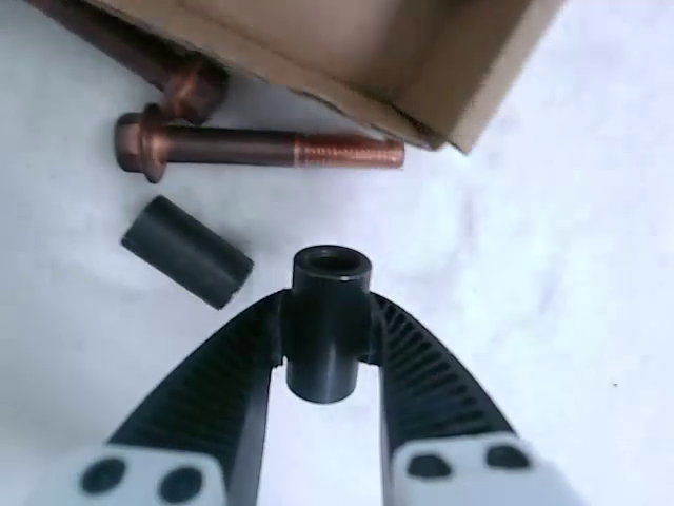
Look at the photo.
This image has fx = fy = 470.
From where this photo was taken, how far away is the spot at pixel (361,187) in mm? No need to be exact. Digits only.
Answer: 143
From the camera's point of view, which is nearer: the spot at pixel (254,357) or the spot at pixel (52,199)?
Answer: spot at pixel (254,357)
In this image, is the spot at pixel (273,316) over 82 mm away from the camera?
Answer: Yes
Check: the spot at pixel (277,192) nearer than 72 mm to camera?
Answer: No
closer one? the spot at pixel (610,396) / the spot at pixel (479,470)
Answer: spot at pixel (479,470)
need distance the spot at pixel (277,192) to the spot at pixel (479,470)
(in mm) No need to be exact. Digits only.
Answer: 95
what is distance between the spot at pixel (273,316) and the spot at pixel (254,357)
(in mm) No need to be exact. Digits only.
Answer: 17
